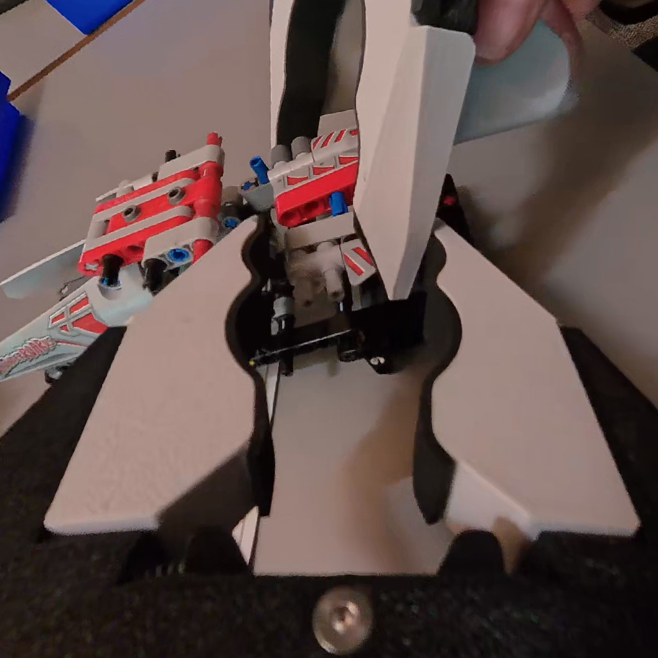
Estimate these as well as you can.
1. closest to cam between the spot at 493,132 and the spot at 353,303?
spot at 493,132
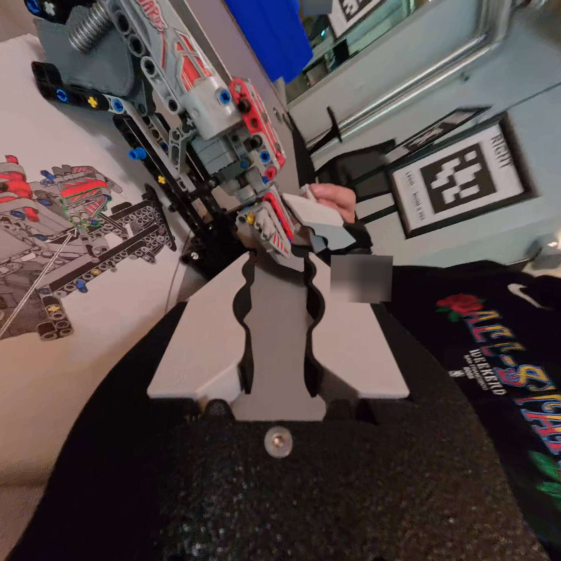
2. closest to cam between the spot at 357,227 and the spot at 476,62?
spot at 357,227
